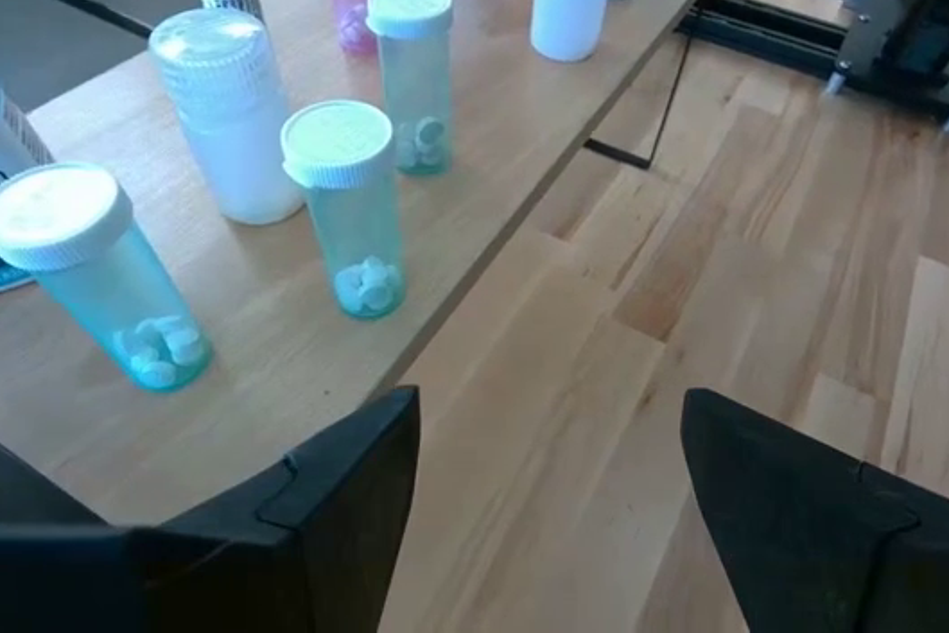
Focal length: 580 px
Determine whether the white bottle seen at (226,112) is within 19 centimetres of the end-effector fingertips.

Yes.

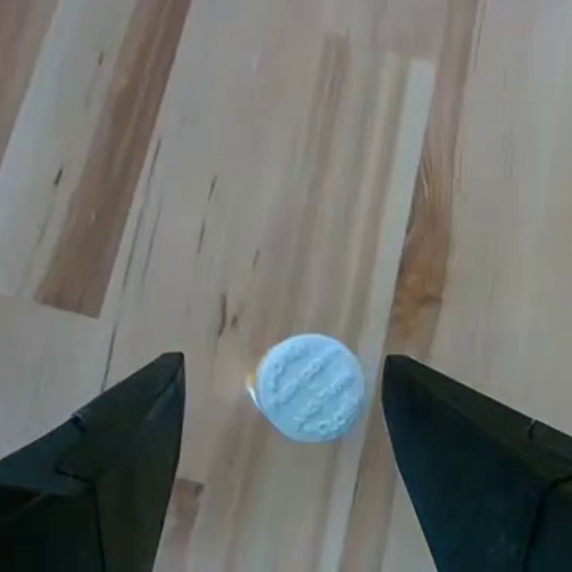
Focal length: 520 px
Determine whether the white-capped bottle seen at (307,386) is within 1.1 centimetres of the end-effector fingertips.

No.

